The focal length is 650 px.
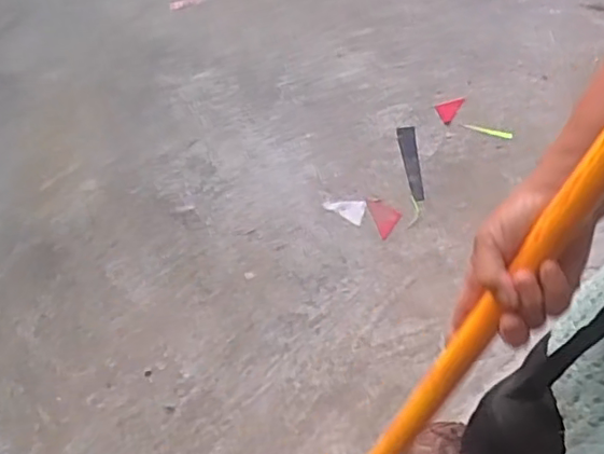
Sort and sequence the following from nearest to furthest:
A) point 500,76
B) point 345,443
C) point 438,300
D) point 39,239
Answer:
point 345,443 < point 438,300 < point 39,239 < point 500,76

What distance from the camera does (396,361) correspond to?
1221 mm

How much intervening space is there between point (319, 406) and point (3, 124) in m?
1.108

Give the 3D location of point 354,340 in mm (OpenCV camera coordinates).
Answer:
(100, 213, 1258)

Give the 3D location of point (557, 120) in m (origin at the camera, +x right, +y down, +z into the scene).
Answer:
(0.584, -0.245, 1.483)

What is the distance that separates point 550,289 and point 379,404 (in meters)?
0.784

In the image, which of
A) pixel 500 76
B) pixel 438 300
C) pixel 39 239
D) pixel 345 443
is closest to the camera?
pixel 345 443

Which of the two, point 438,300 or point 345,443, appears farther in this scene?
point 438,300

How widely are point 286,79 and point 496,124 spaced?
547 mm

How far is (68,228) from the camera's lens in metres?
1.453

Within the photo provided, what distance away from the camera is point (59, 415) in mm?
1230

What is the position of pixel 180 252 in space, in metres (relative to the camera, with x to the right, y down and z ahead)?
(-0.259, 0.053, 1.403)

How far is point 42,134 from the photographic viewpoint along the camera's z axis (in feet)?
5.437

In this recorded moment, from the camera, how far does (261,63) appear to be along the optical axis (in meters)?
1.738

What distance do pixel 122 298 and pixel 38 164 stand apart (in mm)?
470

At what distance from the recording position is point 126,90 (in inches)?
69.43

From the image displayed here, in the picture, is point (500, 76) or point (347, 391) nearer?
point (347, 391)

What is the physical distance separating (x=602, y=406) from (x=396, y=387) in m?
0.623

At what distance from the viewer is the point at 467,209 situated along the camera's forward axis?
1.389 meters

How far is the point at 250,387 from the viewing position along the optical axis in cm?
122.9

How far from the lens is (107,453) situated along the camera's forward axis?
1.185m

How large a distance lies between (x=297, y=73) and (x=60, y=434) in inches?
39.98
